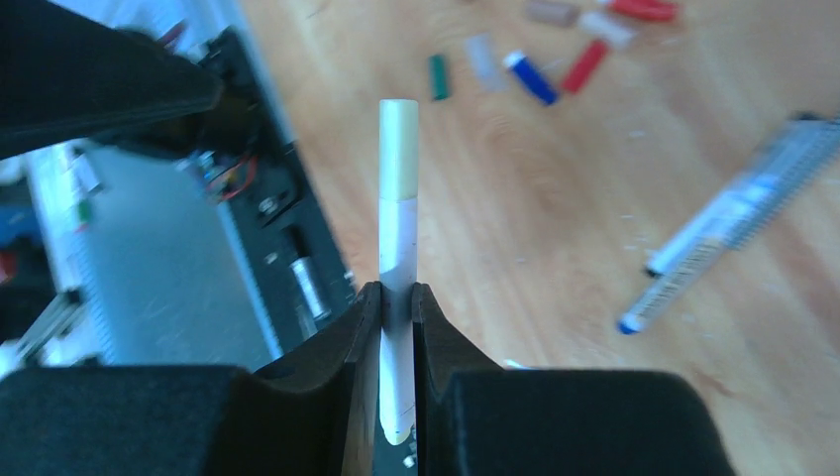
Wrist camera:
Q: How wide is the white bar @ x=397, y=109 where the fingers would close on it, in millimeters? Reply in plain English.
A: The white bar @ x=397, y=109: about 12 mm.
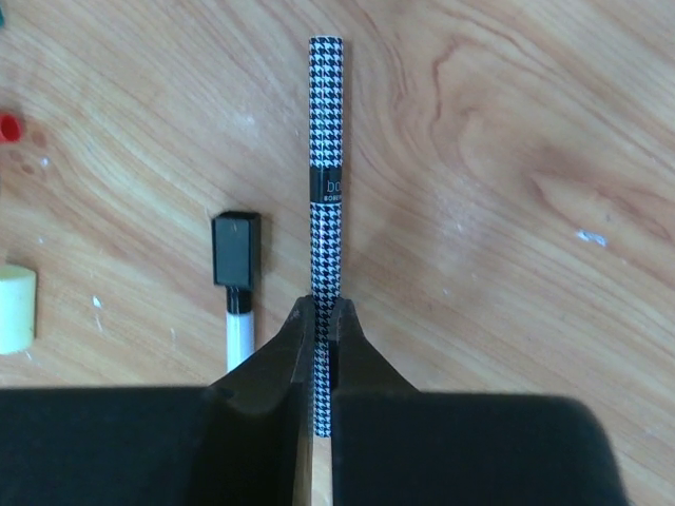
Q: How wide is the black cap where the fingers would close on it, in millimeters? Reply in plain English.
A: The black cap: about 14 mm.
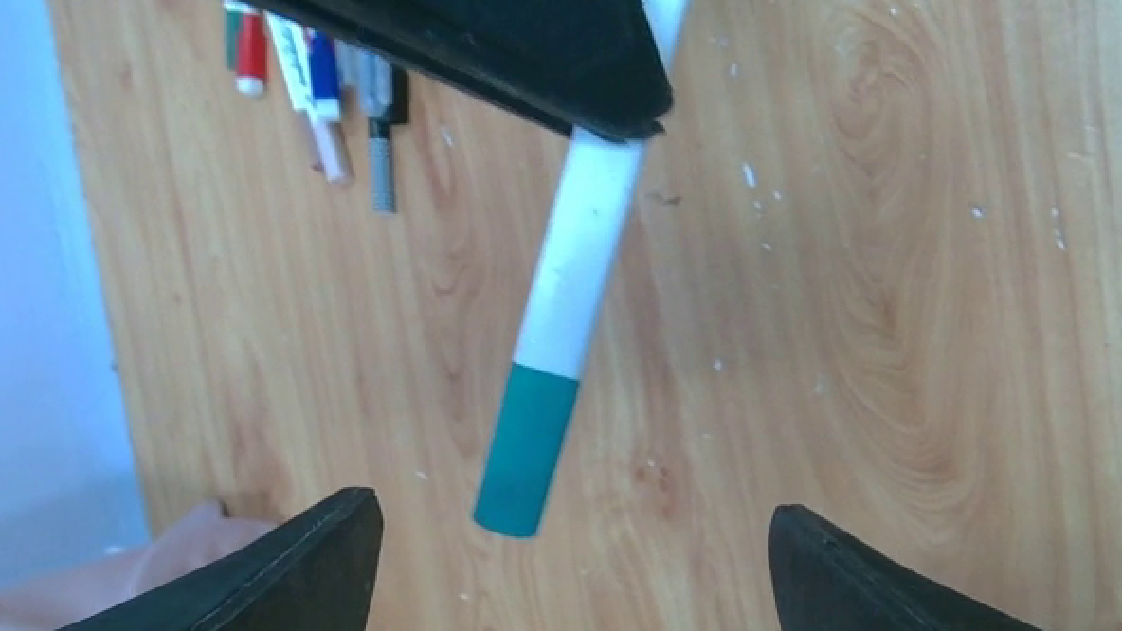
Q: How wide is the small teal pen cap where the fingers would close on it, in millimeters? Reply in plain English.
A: The small teal pen cap: about 12 mm.
